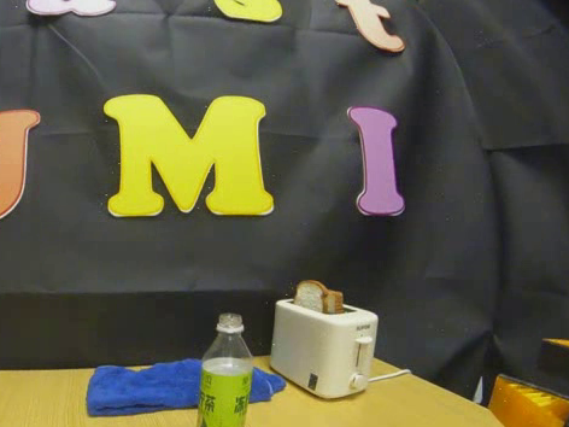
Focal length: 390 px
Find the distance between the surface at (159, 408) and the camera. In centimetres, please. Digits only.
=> 49.3
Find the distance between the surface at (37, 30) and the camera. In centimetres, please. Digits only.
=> 72.5
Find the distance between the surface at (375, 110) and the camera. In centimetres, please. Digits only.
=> 94.0
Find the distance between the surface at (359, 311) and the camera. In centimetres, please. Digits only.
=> 68.8
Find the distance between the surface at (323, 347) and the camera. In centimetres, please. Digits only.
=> 60.9
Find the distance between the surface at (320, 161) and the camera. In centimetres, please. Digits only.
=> 87.8
